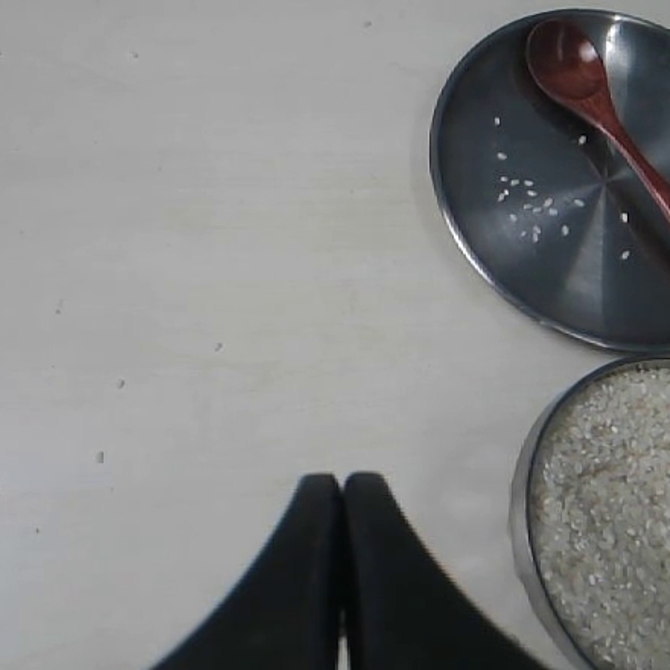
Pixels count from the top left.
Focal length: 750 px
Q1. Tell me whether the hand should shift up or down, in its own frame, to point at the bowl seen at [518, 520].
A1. Down.

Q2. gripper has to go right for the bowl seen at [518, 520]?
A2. Yep.

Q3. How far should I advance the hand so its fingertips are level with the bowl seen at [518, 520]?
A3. 14.6 cm.

